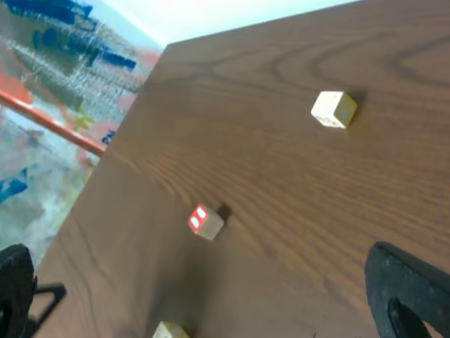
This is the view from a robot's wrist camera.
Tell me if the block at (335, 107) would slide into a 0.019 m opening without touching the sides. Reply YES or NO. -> NO
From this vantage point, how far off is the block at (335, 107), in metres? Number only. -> 0.361
